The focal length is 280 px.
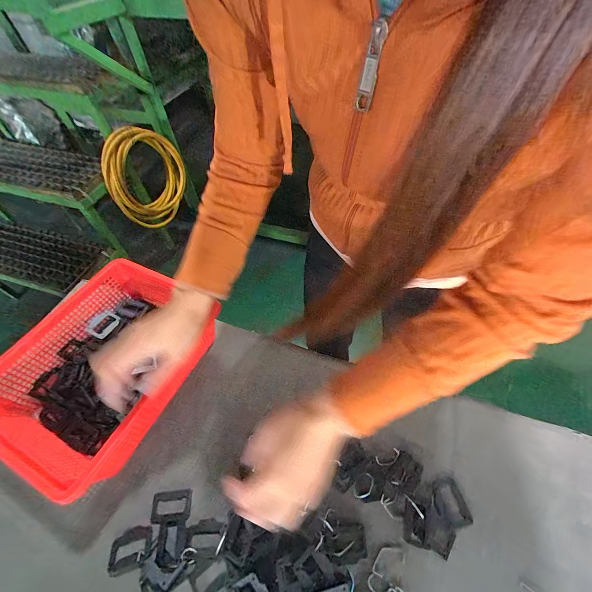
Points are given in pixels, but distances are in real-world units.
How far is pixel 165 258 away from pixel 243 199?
1.434 m

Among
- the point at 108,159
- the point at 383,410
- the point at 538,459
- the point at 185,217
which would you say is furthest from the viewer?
the point at 185,217

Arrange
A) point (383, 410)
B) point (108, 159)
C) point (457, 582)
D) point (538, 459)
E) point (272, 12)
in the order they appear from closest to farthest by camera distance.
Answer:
point (272, 12) → point (383, 410) → point (457, 582) → point (538, 459) → point (108, 159)

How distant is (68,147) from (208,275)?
7.489 feet

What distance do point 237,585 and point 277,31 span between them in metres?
0.516

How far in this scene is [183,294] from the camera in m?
0.338

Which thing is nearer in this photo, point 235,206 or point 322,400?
point 322,400

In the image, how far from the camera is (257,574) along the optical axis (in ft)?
1.067

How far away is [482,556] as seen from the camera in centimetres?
35.1

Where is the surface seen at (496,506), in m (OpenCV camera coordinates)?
(0.268, 0.282, 0.378)

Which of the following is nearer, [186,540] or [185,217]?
[186,540]

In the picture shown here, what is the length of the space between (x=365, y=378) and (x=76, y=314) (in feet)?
1.602

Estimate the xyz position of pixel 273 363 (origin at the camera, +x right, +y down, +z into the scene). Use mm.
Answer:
(-40, 120, 500)

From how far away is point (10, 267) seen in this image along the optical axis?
3.410 feet

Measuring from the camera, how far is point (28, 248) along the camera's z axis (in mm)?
1157

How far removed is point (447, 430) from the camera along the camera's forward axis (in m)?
0.434

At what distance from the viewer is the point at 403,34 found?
0.479 feet

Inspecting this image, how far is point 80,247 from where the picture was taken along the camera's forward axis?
1144 millimetres

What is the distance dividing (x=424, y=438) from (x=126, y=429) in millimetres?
414

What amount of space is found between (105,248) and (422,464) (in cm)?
134.1

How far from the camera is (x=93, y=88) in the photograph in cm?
103.2

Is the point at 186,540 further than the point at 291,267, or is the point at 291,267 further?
the point at 291,267

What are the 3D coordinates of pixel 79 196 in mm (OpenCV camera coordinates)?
(-788, -364, 1031)
